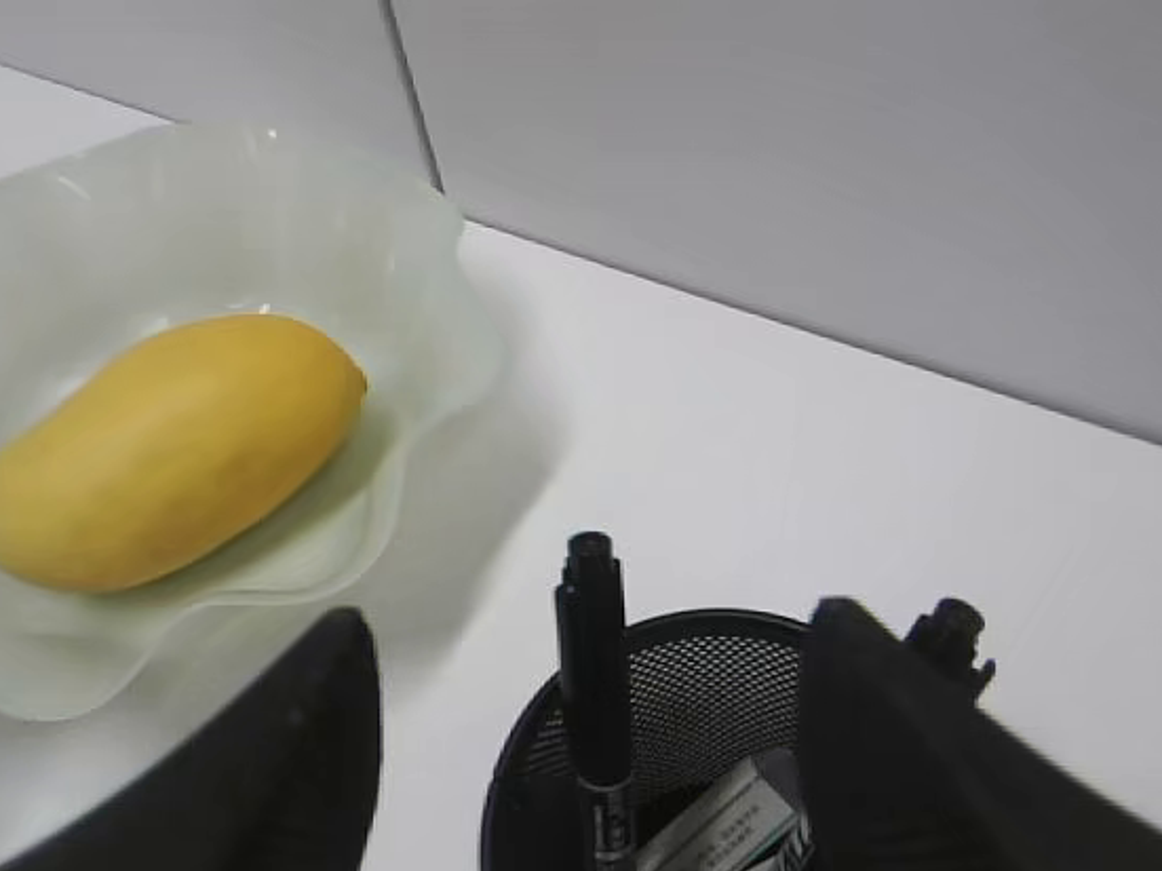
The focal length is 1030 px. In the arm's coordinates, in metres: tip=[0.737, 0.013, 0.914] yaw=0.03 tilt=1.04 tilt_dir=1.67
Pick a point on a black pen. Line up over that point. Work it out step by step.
Black pen: pixel (597, 739)
Where the gripper would land: (616, 778)
Gap right in the image ≈ -0.003 m
Gap up in the image ≈ 0.004 m
Image right, in the arm's axes = (cos(yaw), sin(yaw)) = (cos(0.03), sin(0.03)) = (1.000, 0.030)
Image up, in the arm's axes = (-sin(yaw), cos(yaw)) = (-0.030, 1.000)
Move = gap right × image right + gap up × image up = -0.003 × (1.000, 0.030) + 0.004 × (-0.030, 1.000) = (-0.003, 0.004) m
New position = tip + move = (0.737, 0.013) + (-0.003, 0.004) = (0.734, 0.017) m
Length of the move = √((-0.003)² + 0.004²) = 0.005 m
Lined up to begin with (within 0.02 m)? 0.005 < 0.02, so yes
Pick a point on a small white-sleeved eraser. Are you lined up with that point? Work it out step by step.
Small white-sleeved eraser: pixel (722, 846)
Where the gripper would land: (616, 778)
Gap right in the image ≈ 0.015 m
Gap up in the image ≈ 0.010 m, after correcting for the viewing angle (in raw pixels, the point is below the landing spot)
Image right, in the arm's axes = (cos(yaw), sin(yaw)) = (cos(0.03), sin(0.03)) = (1.000, 0.030)
Image up, in the arm's axes = (-sin(yaw), cos(yaw)) = (-0.030, 1.000)
Move = gap right × image right + gap up × image up = 0.015 × (1.000, 0.030) + 0.010 × (-0.030, 1.000) = (0.015, 0.010) m
New position = tip + move = (0.737, 0.013) + (0.015, 0.010) = (0.752, 0.023) m
Length of the move = √(0.015² + 0.010²) = 0.018 m
Lined up (within 0.02 m)? 0.018 < 0.02, so yes
